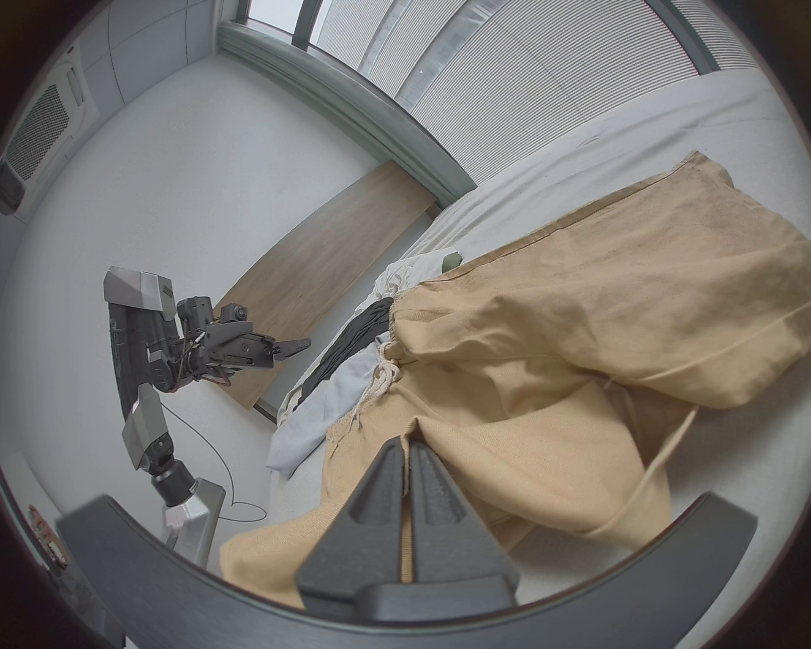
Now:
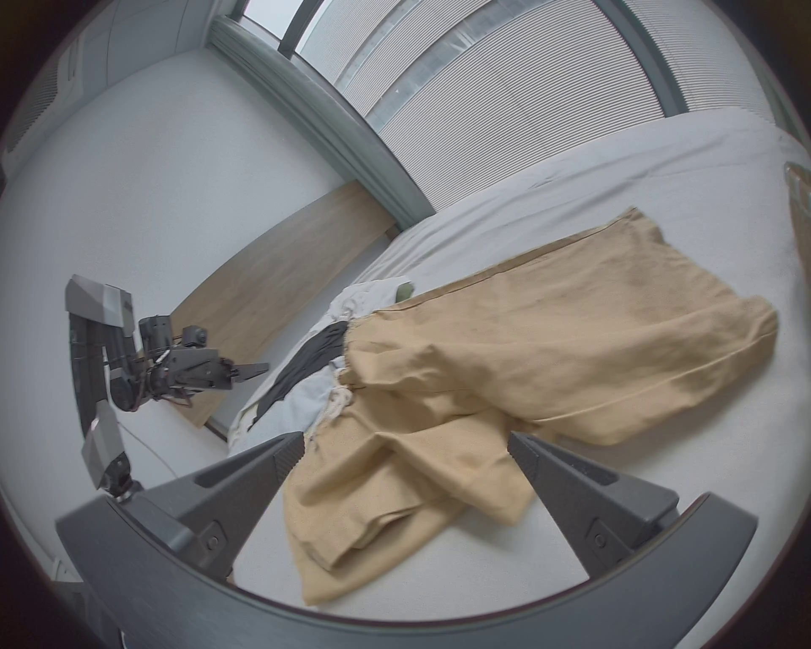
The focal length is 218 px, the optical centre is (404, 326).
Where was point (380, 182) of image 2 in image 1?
[416, 159]
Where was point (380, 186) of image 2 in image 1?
[417, 163]
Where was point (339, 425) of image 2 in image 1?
[385, 403]
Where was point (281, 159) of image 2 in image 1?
[314, 148]
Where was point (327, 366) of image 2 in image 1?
[372, 343]
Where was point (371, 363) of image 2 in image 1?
[420, 332]
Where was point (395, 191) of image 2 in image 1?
[433, 167]
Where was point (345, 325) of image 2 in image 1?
[390, 300]
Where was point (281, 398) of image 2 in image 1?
[327, 378]
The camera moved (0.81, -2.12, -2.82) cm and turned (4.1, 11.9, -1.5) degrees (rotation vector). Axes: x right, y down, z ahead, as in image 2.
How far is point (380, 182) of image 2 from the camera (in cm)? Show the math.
In image 1: (416, 159)
Lens distortion: too large to triangulate
Estimated depth ≈ 113.7 cm
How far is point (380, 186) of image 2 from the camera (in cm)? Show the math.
In image 1: (417, 163)
Lens distortion: too large to triangulate
Estimated depth ≈ 116.3 cm
